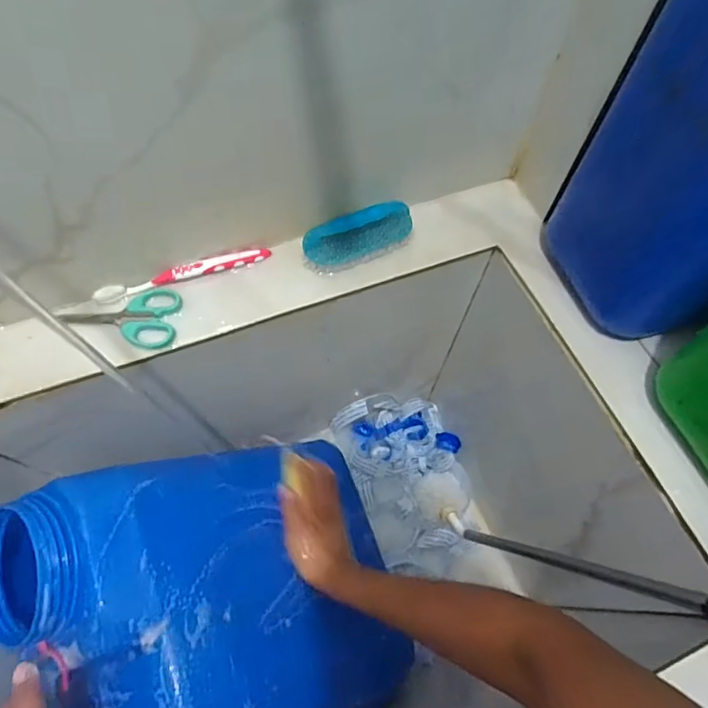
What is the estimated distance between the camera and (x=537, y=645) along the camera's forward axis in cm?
33.4

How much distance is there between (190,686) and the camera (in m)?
0.40

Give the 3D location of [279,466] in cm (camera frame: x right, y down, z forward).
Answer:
(-8.5, 12.9, 58.0)

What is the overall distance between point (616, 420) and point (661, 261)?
0.16 m

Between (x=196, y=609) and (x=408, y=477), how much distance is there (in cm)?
46.2

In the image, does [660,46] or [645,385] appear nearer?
[660,46]

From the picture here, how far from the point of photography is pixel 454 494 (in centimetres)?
84.1

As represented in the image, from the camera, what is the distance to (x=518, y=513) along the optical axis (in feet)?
2.85

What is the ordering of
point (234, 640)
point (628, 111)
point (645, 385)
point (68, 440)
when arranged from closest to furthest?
point (628, 111) → point (234, 640) → point (645, 385) → point (68, 440)

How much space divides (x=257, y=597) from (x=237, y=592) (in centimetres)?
2.3

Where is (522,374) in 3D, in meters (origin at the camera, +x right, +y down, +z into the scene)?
(0.281, 0.034, 0.839)

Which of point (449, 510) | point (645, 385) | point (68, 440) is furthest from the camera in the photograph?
point (449, 510)

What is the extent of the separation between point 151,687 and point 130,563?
9.7 centimetres

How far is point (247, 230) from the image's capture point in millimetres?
530

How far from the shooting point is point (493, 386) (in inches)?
34.44

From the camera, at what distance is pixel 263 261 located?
549 mm

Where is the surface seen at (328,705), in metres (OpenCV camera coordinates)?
(-0.024, 0.341, 0.488)

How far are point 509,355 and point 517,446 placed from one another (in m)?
0.16

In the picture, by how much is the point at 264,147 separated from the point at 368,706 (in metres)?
0.56

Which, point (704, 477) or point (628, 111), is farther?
point (704, 477)

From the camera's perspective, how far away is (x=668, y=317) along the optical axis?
445 millimetres

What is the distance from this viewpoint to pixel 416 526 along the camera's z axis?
31.56 inches
